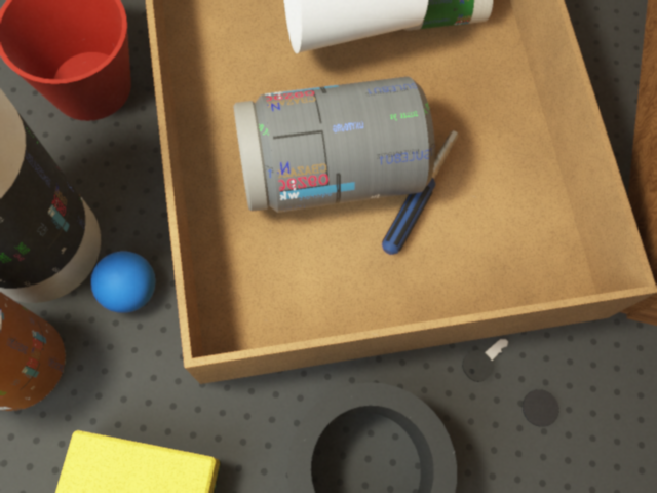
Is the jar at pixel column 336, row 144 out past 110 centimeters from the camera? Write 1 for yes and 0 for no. 0
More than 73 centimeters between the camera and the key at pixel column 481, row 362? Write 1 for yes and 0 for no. 0
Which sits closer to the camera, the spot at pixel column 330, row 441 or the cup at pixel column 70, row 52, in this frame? The spot at pixel column 330, row 441.
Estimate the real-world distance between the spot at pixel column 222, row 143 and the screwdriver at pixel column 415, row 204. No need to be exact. roughly 16 centimeters
